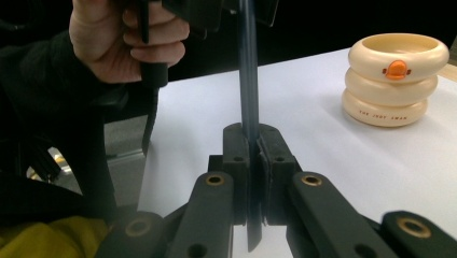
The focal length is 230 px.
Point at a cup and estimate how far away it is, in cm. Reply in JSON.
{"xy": [397, 60], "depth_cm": 25.5}
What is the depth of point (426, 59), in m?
0.251
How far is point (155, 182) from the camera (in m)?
0.288
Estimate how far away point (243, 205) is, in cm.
7.9
